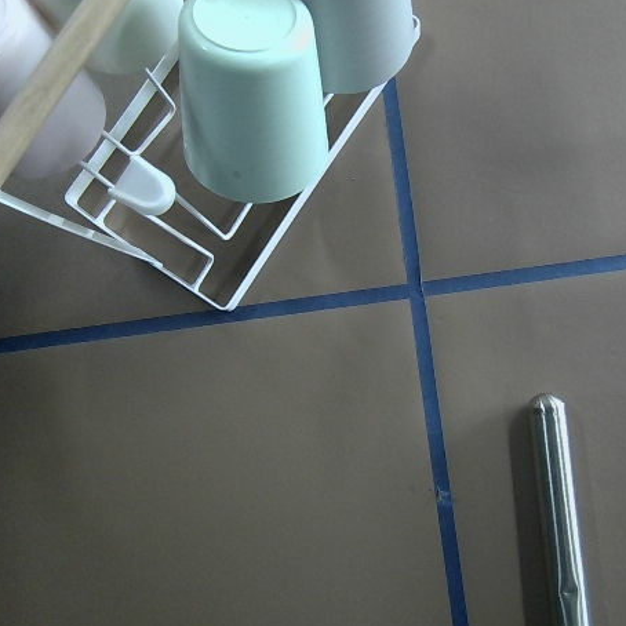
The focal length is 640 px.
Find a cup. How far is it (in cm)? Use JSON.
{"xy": [254, 117], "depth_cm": 28.8}
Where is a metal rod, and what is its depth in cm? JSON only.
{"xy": [548, 411], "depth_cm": 39.3}
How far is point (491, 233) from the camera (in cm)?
41.8
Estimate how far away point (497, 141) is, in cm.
42.1
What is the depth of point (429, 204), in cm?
42.1
